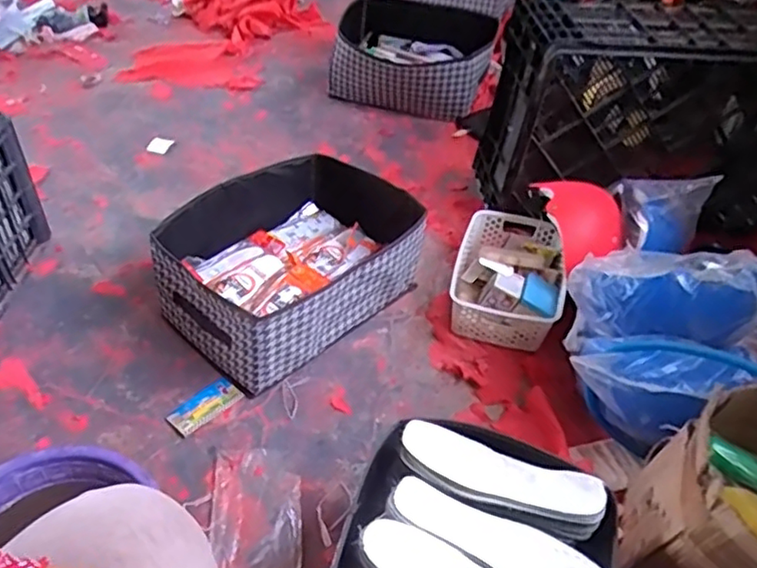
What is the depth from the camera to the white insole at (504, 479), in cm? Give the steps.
Edge pixels: (402, 443), (606, 510)
True span across the line of sight ≈ 25.2 cm
Span in pixels = √((606 − 402)² + (510 − 443)²) = 215 px
Focal length ≈ 610 px
Depth = focal length × true span ÷ span in pixels = 610 × 25.2 ÷ 215 = 71.5 cm
